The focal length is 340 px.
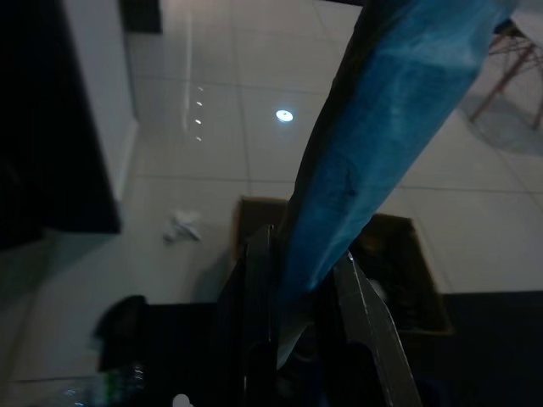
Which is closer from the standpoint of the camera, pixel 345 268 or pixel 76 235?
pixel 345 268

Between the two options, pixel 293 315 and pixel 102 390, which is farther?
pixel 102 390

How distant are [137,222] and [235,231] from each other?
0.920 ft

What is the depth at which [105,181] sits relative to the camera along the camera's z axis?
0.693 metres

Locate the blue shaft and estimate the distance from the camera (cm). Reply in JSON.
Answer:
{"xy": [373, 144], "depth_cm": 5.7}

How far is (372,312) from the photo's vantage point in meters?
0.068

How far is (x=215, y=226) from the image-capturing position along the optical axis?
85.9 centimetres

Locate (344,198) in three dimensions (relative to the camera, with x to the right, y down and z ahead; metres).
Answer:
(0.013, -0.001, 0.062)

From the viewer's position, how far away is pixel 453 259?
36.57 inches

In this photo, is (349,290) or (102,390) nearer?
(349,290)

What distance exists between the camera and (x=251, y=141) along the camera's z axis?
1.072 metres

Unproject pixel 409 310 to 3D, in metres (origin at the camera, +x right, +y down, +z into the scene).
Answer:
(0.282, 0.217, 0.700)

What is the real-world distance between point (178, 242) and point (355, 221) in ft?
2.616

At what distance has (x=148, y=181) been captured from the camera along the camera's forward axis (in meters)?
0.903

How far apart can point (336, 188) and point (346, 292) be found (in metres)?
0.023

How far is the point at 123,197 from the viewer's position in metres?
0.846

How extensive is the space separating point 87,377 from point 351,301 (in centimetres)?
71.0

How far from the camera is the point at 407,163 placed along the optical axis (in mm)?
61
